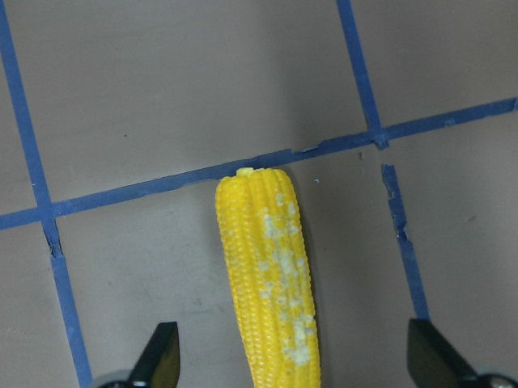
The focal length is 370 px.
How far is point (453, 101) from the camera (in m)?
0.268
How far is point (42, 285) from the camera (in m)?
0.261
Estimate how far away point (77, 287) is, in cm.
26.1
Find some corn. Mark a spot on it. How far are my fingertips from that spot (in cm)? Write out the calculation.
Where the fingertips would meet: pixel (290, 329), depth ≈ 16.0 cm
Corn: pixel (272, 283), depth ≈ 22.0 cm
Ahead = object depth - fingertip depth = 22.0 - 16.0 = 6.0 cm
Right of the fingertips ≈ -0.6 cm
Down from the fingertips ≈ -0.5 cm
Straight-line distance = √(ahead² + right² + down²) = √(6.0² + (-0.6)² + (-0.5)²) = 6.1 cm
